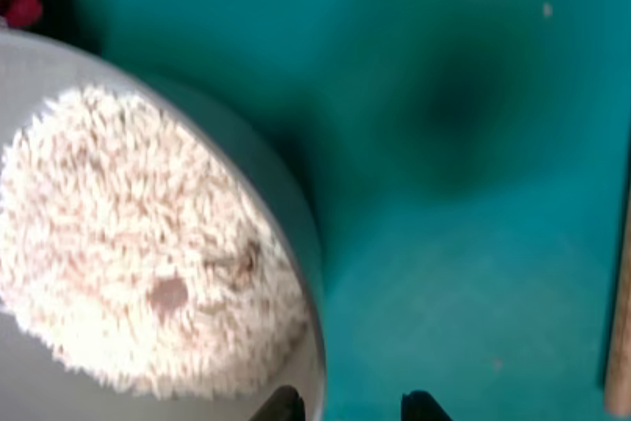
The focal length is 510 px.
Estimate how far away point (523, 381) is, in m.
0.15
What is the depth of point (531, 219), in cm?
12.8
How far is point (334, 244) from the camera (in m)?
0.14
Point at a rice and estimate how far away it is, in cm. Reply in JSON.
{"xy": [144, 277], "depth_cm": 13.6}
